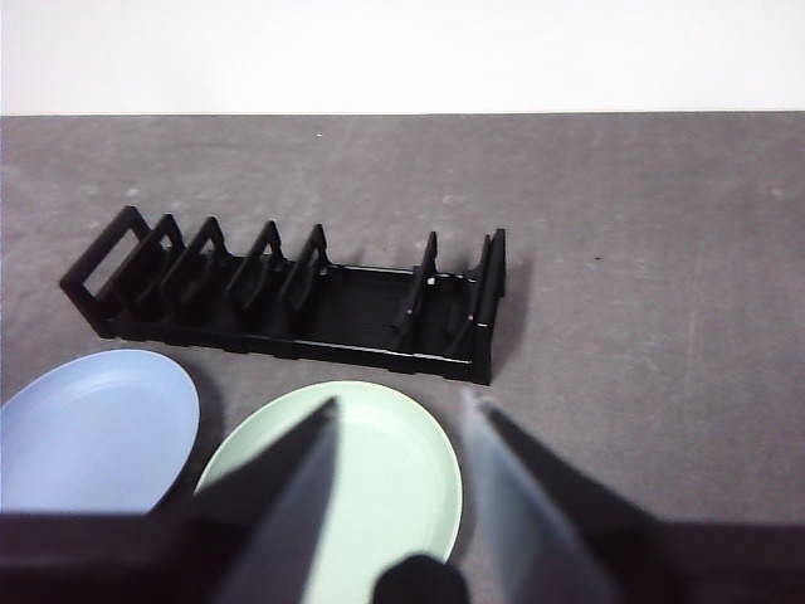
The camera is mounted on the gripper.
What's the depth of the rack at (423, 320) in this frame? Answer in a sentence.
That's 0.536 m.
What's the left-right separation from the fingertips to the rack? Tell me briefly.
Probably 0.011 m right.
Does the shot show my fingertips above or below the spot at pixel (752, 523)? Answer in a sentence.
The fingertips appear above the spot at pixel (752, 523) in the shot.
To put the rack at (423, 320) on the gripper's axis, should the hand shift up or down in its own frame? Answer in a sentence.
Shift down.
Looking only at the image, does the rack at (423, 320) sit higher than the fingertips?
Yes.
